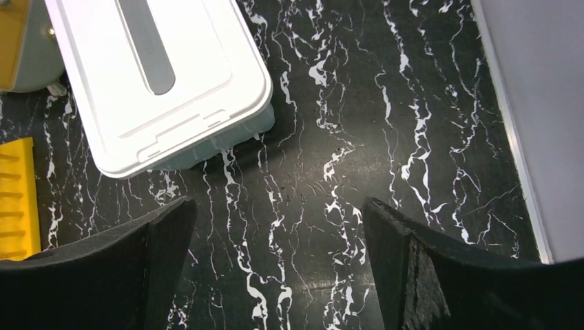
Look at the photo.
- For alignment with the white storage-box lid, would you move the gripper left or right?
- Left
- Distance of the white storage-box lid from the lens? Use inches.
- 12.5 in
